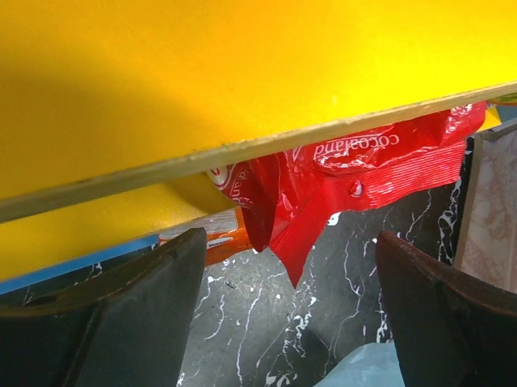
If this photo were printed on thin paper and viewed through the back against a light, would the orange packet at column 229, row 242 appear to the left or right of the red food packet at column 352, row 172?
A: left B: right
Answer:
B
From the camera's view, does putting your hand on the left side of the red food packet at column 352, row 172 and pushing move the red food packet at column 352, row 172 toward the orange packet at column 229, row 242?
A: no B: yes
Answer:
A
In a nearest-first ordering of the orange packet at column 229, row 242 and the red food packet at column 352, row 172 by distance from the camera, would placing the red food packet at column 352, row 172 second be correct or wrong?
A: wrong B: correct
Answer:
A
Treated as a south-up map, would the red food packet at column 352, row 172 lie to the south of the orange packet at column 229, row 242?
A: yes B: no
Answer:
A
